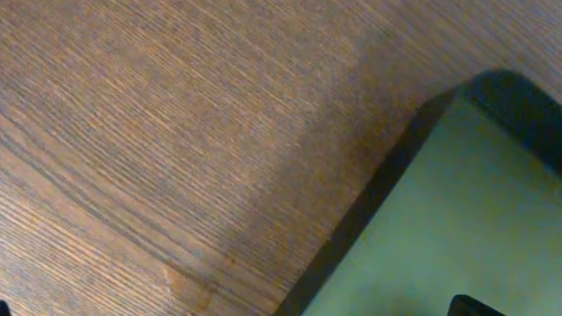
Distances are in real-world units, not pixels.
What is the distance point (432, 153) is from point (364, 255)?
66mm

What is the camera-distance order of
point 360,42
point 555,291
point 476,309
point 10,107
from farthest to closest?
point 555,291 > point 360,42 > point 10,107 > point 476,309

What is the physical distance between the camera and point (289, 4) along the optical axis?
23.1 cm

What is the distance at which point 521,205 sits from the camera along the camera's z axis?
258 mm

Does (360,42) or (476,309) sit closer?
(476,309)

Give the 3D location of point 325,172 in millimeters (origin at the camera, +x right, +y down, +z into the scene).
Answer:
(23, 8, 237)

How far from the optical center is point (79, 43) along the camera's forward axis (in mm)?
208

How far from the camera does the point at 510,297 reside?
259 millimetres

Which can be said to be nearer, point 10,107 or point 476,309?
point 476,309

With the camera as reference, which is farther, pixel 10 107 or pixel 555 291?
pixel 555 291

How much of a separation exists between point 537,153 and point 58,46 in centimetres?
26.2

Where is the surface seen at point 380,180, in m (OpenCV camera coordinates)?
(0.051, 0.012, 0.232)

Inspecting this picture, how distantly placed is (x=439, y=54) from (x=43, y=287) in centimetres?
24.3

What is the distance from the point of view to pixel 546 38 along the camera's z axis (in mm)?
263

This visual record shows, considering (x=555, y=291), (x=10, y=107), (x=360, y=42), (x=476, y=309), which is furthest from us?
(x=555, y=291)

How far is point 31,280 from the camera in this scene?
0.673 ft

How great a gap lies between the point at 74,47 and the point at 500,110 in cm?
22.2

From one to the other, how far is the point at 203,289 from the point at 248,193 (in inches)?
2.21

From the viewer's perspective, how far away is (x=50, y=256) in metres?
0.21

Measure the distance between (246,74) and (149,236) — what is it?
0.10 meters

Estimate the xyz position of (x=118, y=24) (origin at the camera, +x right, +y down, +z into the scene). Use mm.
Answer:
(-81, -67, 212)

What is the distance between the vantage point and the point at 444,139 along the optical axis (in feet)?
0.81

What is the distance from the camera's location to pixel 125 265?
0.21 metres
